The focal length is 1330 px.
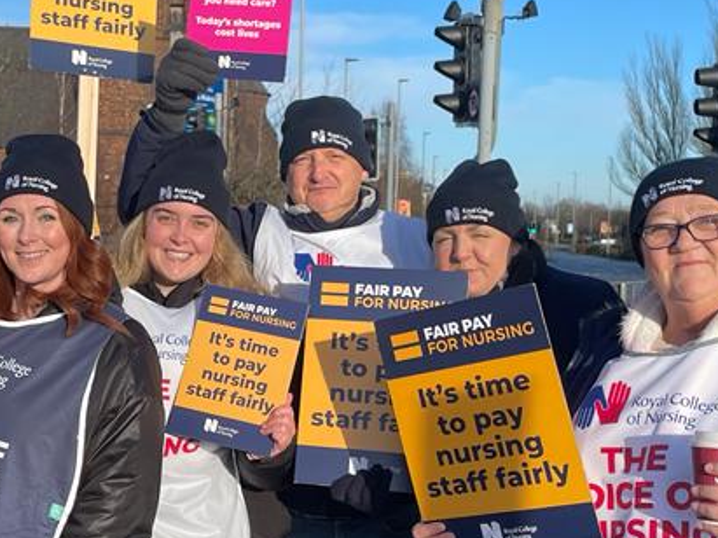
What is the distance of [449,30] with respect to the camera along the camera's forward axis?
11.6 m

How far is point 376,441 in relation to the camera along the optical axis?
362cm

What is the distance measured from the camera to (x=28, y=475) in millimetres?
3104

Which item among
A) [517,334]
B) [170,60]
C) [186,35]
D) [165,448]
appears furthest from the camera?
[186,35]

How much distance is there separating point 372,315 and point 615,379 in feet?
2.75

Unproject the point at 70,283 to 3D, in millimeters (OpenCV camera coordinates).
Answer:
(-729, 36, 3326)

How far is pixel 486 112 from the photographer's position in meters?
10.9

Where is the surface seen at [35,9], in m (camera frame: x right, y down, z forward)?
(-1.27, -1.02, 5.18)

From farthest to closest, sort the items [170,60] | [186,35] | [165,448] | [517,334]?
[186,35] > [170,60] > [165,448] > [517,334]

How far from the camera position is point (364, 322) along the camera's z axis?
363 cm

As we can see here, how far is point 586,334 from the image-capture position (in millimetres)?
3192

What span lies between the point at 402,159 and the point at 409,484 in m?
68.2

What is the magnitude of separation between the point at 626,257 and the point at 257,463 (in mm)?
59087

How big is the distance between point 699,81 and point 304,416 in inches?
379

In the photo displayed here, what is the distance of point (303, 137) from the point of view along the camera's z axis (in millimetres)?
4223

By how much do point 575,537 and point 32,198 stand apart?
5.15ft

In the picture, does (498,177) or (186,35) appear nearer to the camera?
(498,177)

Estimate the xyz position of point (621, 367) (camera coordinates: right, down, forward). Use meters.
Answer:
(0.56, 0.22, 2.98)

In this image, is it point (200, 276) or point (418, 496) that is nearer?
point (418, 496)

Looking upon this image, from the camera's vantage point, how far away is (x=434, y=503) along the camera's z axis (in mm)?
3076

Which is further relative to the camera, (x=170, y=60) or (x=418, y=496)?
(x=170, y=60)

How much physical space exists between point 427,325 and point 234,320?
687 millimetres

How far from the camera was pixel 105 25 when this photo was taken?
5282mm
